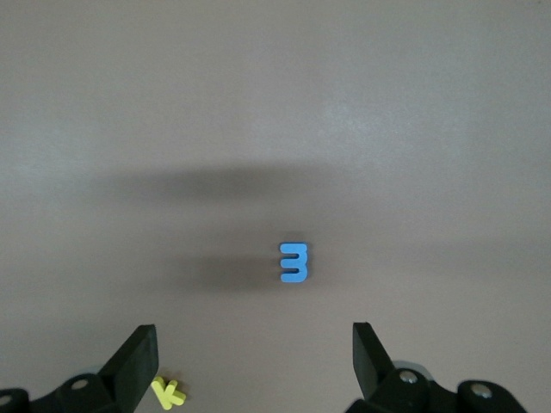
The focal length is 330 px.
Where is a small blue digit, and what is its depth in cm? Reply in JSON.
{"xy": [297, 249], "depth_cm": 30.1}
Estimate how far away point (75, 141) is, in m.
0.304
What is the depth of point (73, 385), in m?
0.101
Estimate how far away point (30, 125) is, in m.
0.304
